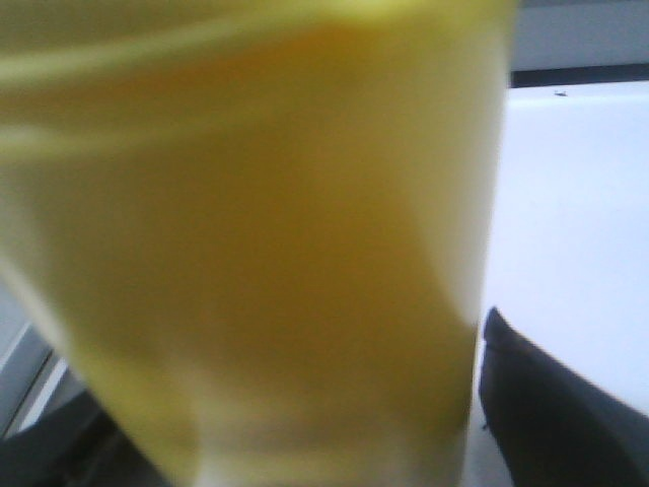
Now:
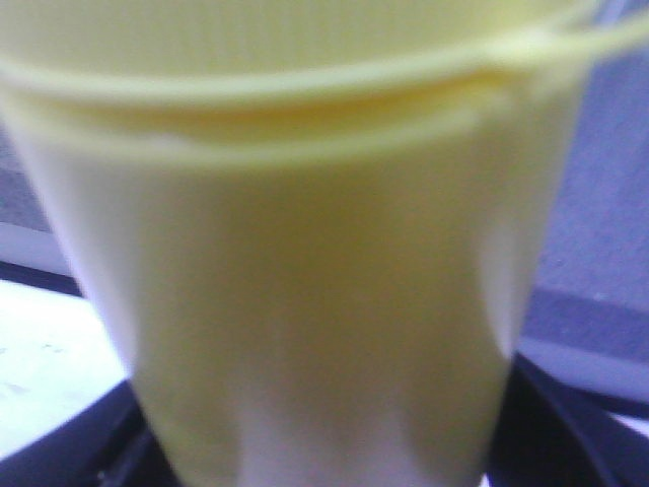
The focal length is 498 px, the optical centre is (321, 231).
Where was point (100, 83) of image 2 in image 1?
out of view
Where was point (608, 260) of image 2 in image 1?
out of view
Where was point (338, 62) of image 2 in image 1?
out of view
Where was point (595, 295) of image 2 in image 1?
out of view
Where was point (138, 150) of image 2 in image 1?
out of view
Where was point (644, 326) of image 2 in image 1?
out of view
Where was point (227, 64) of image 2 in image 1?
out of view
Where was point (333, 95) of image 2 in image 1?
out of view
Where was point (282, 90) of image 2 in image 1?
out of view
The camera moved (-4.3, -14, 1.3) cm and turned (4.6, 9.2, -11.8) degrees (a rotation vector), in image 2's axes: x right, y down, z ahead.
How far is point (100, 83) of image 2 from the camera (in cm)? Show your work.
Match in image 1: out of view, so can't triangulate
Depth by eye ~ 17.2 cm
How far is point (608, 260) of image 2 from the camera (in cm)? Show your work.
Match in image 1: out of view, so can't triangulate
Depth by eye ~ 26.8 cm
